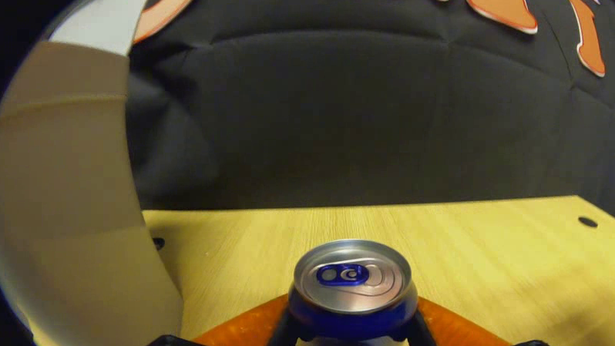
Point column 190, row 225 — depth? around 0.452 m
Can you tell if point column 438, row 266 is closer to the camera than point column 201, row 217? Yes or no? yes
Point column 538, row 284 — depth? around 0.200 m
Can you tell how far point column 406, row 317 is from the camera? around 0.092 m
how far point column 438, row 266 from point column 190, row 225 around 0.456 m
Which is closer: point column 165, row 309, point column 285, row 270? point column 165, row 309
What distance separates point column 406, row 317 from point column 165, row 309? around 0.252 m
